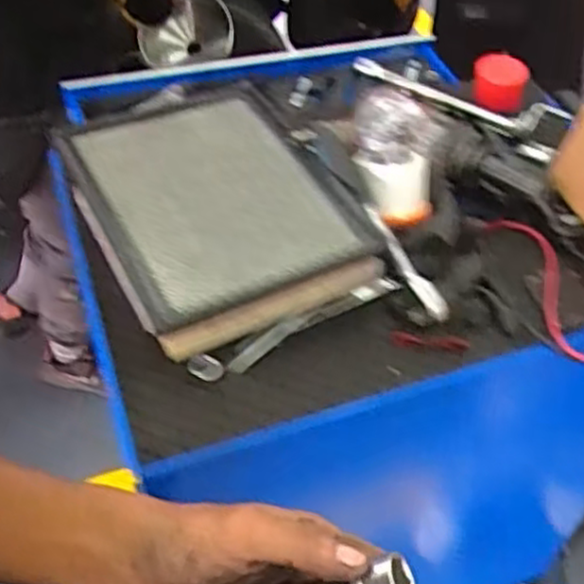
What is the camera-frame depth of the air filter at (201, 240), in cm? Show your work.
Opposite edges: (115, 278), (342, 185)
True size across the line of sight ≈ 25.7 cm
Size in pixels = √((342 - 115)² + (278 - 185)²) = 245 px
Focal length ≈ 760 px
Depth = focal length · true size / size in pixels = 760 · 25.7 / 245 = 79.7 cm
